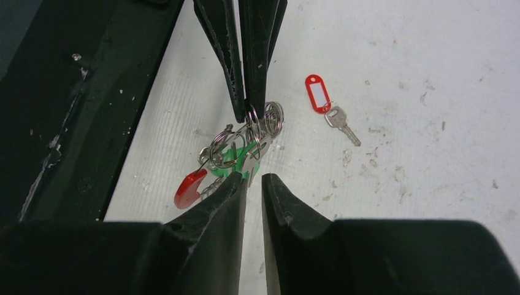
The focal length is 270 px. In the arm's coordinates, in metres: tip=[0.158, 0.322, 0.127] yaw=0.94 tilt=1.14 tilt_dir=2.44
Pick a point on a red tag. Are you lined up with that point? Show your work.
Red tag: pixel (318, 94)
Where the gripper would land, going straight down: (236, 197)
Gap right in the picture: about 0.092 m
Gap up in the picture: about 0.117 m
Picture right, in the arm's axes = (cos(yaw), sin(yaw)) = (cos(0.94), sin(0.94)) = (0.590, 0.808)
Picture up, in the arm's axes = (-sin(yaw), cos(yaw)) = (-0.808, 0.590)
Move = gap right * picture right + gap up * picture up = 0.092 * (0.590, 0.808) + 0.117 * (-0.808, 0.590) = (-0.040, 0.143) m
Target = tip + move = (0.158, 0.322) + (-0.040, 0.143) = (0.118, 0.465) m
Distance to move = sqrt((-0.040)^2 + 0.143^2) = 0.148 m
Lined up (within 0.02 m)? 0.148 >= 0.02, so no
